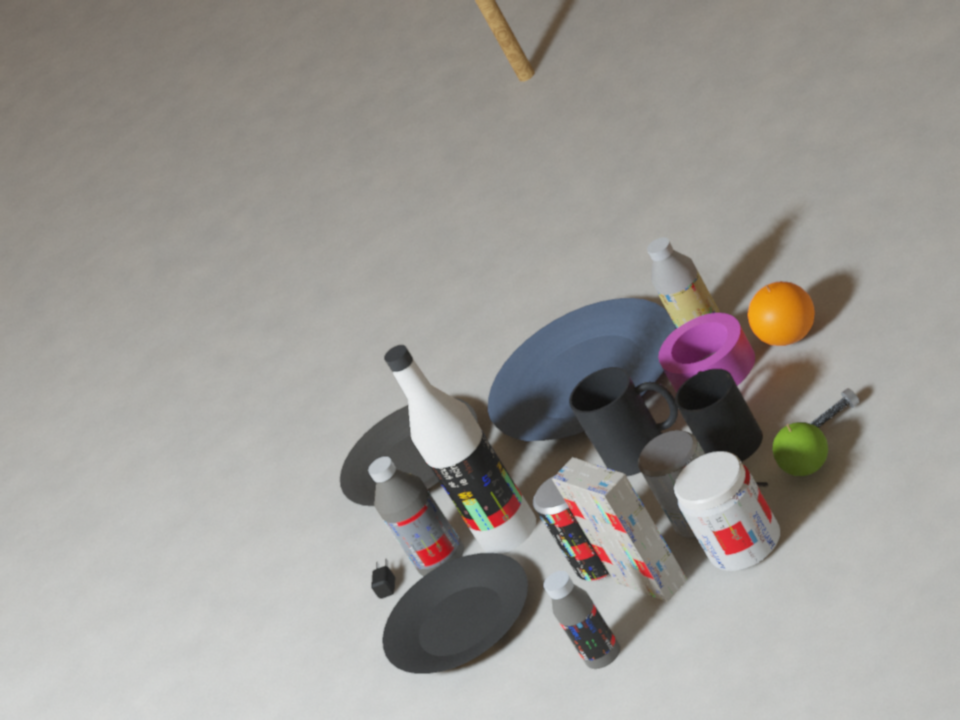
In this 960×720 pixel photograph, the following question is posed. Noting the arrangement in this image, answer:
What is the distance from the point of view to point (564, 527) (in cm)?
283.7

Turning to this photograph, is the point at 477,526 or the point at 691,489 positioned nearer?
the point at 691,489

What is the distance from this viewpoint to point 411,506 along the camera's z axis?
2980 mm

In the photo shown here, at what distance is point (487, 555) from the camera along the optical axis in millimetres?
2992

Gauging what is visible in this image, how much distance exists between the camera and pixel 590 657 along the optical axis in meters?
2.76

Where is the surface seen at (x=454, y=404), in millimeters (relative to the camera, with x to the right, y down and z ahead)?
(-30, 53, 2924)

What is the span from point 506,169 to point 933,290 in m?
0.90

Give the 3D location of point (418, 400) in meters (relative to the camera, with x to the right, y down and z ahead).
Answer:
(-0.072, 0.048, 2.904)

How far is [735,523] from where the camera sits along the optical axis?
274.1 cm

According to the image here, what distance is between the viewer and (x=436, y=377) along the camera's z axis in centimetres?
337.9

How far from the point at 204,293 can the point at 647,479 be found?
1.24 m

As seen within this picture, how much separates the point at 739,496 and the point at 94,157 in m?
2.04

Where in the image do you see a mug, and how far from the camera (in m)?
(718,414), 2.892 m

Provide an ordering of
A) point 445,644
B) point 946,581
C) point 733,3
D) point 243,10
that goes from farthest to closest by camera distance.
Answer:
point 243,10 > point 733,3 > point 445,644 > point 946,581

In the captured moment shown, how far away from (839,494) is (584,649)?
34.1 centimetres

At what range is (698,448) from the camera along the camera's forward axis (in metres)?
2.82

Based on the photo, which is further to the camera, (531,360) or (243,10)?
(243,10)

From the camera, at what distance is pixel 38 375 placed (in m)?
3.92
